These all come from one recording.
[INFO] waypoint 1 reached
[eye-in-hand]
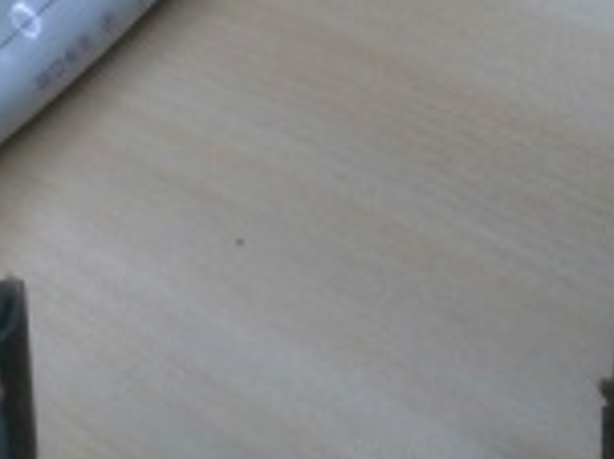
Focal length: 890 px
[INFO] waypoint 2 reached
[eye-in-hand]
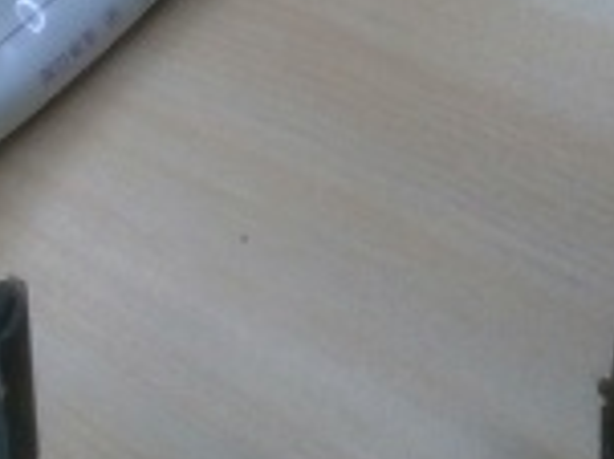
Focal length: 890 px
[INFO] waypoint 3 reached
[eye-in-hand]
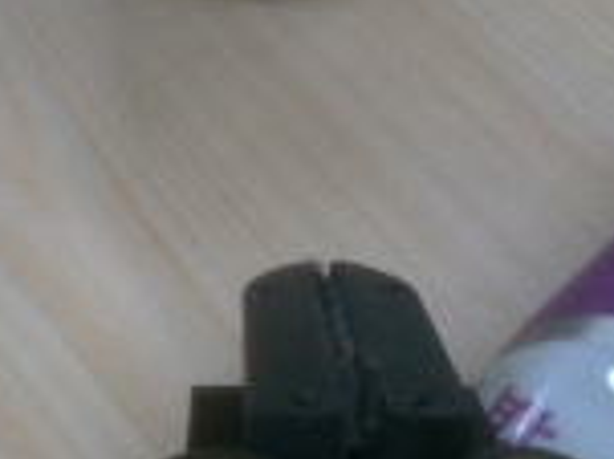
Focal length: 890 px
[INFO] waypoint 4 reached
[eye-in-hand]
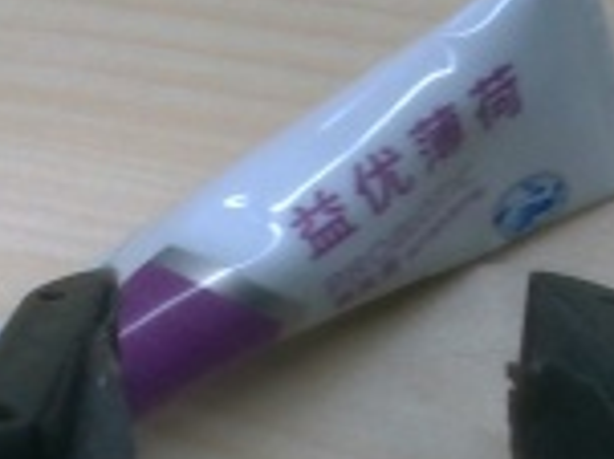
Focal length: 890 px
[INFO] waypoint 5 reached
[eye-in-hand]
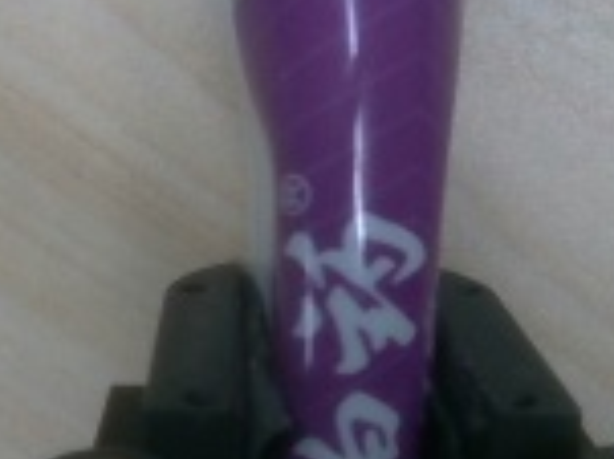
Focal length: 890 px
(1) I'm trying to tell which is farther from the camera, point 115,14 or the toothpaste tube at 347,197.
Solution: point 115,14
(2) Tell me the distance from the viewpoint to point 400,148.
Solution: ~7.8 cm
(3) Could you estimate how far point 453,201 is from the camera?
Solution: ~11.5 cm
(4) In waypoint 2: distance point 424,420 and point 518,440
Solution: ~1.3 cm
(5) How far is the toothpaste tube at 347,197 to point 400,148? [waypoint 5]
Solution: ~0.6 cm
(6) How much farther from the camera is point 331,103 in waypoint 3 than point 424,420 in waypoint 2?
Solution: 2.3 cm
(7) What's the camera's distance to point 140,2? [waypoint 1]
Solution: ~16.3 cm
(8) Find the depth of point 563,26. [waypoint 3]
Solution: ~15.8 cm
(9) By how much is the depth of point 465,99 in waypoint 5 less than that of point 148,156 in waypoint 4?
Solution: 5.3 cm
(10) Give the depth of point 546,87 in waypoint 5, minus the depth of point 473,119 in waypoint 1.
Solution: -4.3 cm
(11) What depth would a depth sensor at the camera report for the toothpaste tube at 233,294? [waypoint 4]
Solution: ~10.9 cm
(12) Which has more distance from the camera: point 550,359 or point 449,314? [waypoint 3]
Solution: point 449,314
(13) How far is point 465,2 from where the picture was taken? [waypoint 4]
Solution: ~17.1 cm
